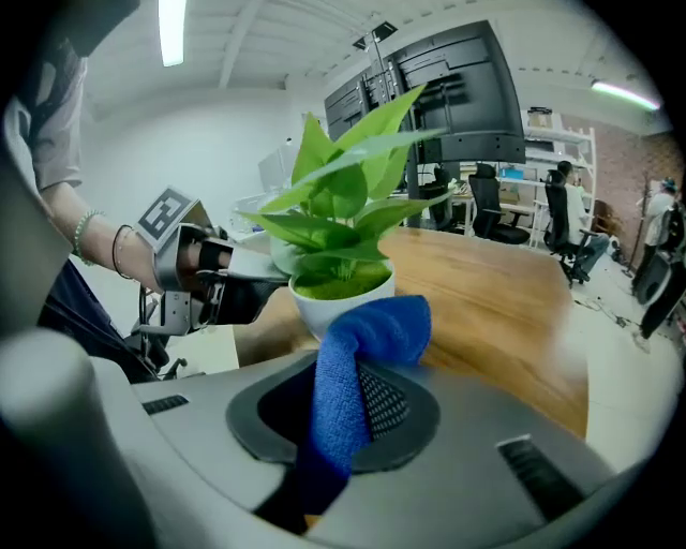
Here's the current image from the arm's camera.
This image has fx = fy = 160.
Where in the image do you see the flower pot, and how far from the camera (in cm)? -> (342,303), 12.5 cm
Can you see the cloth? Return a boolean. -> true
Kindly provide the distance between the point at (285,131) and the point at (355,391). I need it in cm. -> 270.2 cm
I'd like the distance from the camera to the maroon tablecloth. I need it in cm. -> not found
